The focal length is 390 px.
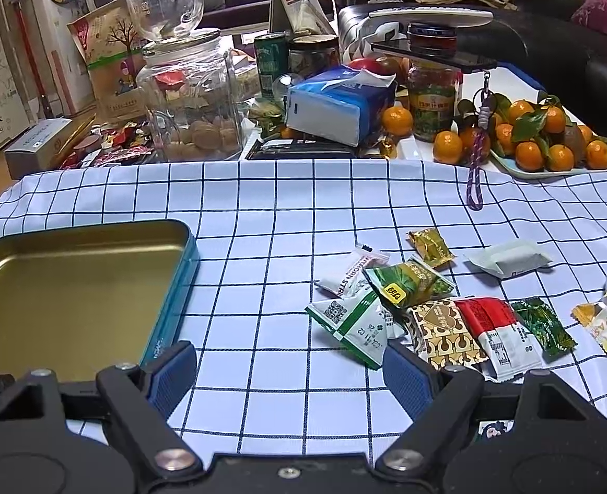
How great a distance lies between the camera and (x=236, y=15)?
221.7 centimetres

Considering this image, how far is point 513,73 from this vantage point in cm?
82.0

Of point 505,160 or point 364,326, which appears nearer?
point 364,326

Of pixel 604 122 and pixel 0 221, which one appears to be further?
pixel 604 122

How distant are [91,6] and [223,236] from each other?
8.790 feet

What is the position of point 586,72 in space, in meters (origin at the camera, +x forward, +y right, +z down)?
(0.844, 0.842, -0.517)

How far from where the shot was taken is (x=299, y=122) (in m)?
0.490

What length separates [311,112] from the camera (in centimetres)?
47.4

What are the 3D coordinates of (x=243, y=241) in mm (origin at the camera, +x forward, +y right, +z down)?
(393, -60, -5)

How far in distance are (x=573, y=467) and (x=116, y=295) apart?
1.236ft

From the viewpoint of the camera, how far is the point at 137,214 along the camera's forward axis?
42.2cm

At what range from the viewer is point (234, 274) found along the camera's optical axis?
1.166 ft

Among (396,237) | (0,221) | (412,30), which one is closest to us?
(396,237)

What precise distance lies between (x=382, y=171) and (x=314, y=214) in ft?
0.301

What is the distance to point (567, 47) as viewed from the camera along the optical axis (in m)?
0.868

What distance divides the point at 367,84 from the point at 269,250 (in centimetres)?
27.3

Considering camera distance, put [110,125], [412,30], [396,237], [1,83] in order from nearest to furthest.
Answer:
[396,237] → [412,30] → [110,125] → [1,83]

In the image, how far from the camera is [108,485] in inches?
1.75

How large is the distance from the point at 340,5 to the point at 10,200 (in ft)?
7.435

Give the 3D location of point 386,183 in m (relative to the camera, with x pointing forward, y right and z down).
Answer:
(0.424, 0.092, -0.071)

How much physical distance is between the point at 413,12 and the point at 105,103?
576 millimetres

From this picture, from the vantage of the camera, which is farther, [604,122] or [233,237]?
[604,122]

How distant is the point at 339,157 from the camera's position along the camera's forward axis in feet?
1.533
